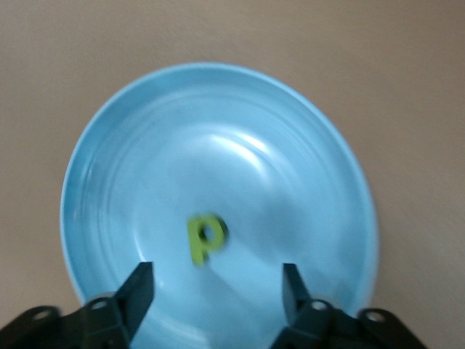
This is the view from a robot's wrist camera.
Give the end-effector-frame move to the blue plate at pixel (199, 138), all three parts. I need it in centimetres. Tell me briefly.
Roughly 1.3 cm left, 8.6 cm up and 2.9 cm forward.

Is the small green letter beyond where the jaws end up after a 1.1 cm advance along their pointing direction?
Yes

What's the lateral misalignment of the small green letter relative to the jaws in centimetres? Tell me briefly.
Something like 1.1 cm left.

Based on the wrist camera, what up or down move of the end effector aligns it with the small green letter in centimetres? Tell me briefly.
Roughly 1.6 cm up.

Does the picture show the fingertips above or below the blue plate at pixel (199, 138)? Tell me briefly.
In the picture, the fingertips are below the blue plate at pixel (199, 138).

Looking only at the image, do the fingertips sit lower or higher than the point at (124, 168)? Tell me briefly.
In the image, the fingertips appear lower than the point at (124, 168).

